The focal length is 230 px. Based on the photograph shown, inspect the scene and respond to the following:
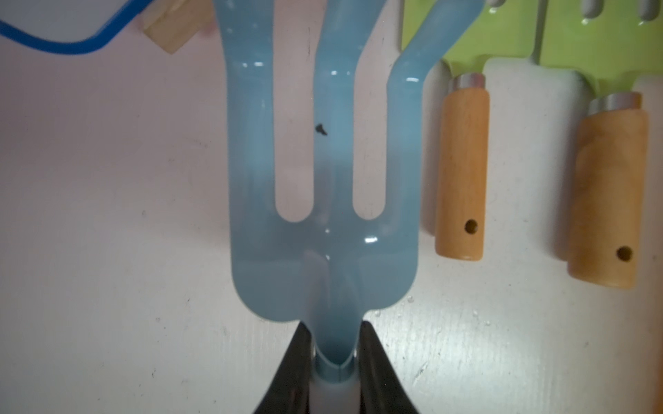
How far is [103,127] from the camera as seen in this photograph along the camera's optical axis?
154 mm

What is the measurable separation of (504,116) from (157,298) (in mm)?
243

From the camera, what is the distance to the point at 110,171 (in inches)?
6.13

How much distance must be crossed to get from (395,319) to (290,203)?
9.4 cm

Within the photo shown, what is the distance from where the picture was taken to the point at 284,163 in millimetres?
144

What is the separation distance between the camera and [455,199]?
0.113m

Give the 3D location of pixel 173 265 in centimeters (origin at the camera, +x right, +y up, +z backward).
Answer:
(-10.7, -3.9, -15.6)

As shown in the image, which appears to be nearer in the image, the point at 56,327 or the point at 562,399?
the point at 562,399

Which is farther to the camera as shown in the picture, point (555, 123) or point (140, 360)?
point (140, 360)

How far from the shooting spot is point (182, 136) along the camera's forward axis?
0.150 metres

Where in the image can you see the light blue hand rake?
(323, 251)

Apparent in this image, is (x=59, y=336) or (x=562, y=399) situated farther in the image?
(x=59, y=336)

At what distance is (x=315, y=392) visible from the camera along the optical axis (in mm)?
76

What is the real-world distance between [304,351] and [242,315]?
0.313 feet

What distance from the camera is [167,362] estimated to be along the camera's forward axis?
160mm

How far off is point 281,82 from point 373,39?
0.193 ft

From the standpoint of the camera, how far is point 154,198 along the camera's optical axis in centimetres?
15.4

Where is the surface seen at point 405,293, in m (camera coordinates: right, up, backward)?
(0.045, -0.051, -0.141)
